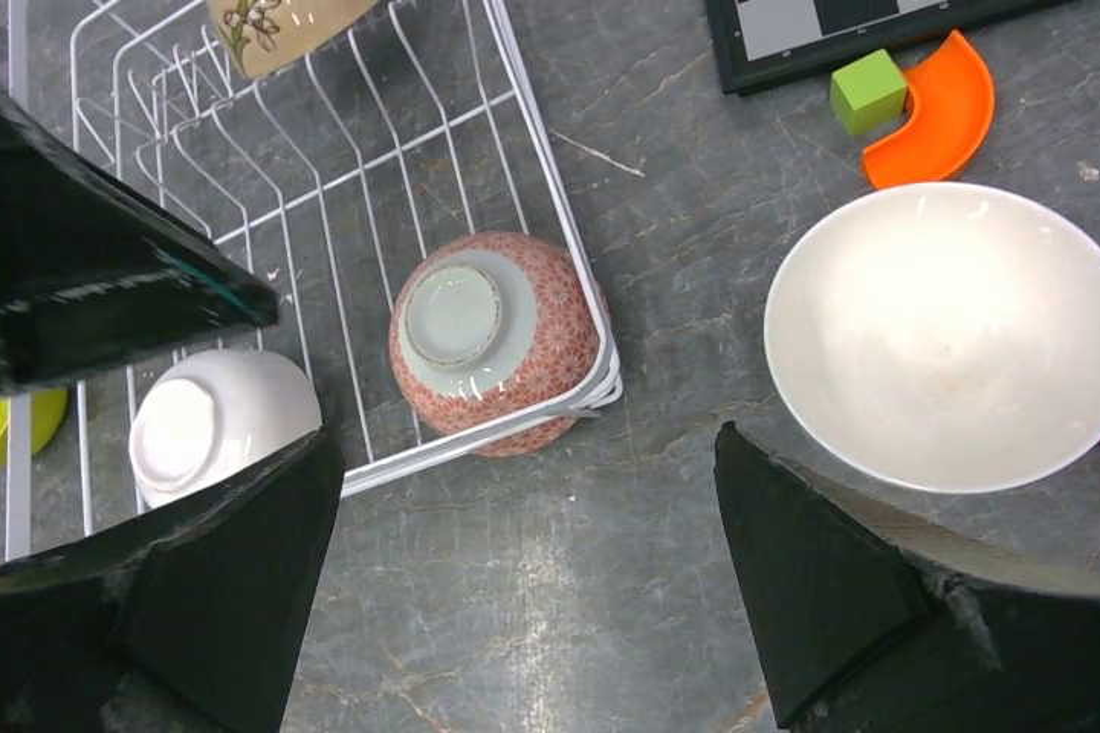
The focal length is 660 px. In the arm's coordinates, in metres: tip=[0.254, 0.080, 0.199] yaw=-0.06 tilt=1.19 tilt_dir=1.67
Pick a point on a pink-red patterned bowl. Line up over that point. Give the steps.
Pink-red patterned bowl: at (494, 339)
Going straight down, the gripper lands at: (670, 502)
Error right in the picture ≈ -0.059 m
Error up in the picture ≈ 0.065 m
Picture right, in the arm's axes = (cos(yaw), sin(yaw)) = (cos(-0.06), sin(-0.06)) = (0.998, -0.060)
Picture up, in the arm's axes = (-sin(yaw), cos(yaw)) = (0.060, 0.998)
Move = error right × picture right + error up × picture up = -0.059 × (0.998, -0.060) + 0.065 × (0.060, 0.998) = (-0.055, 0.068) m
New position = tip + move = (0.254, 0.080) + (-0.055, 0.068) = (0.199, 0.148) m
Length of the move = √((-0.055)² + 0.068²) = 0.087 m
Lined up before moving (within 0.02 m)? 0.087 ≥ 0.02, so no
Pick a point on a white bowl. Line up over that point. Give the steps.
White bowl: at (952, 319)
Going straight down, the gripper lands at: (670, 502)
Error right in the picture ≈ 0.122 m
Error up in the picture ≈ 0.065 m
Picture right, in the arm's axes = (cos(yaw), sin(yaw)) = (cos(-0.06), sin(-0.06)) = (0.998, -0.060)
Picture up, in the arm's axes = (-sin(yaw), cos(yaw)) = (0.060, 0.998)
Move = error right × picture right + error up × picture up = 0.122 × (0.998, -0.060) + 0.065 × (0.060, 0.998) = (0.126, 0.058) m
New position = tip + move = (0.254, 0.080) + (0.126, 0.058) = (0.380, 0.138) m
Length of the move = √(0.126² + 0.058²) = 0.139 m
Lined up before moving (within 0.02 m)? 0.139 ≥ 0.02, so no
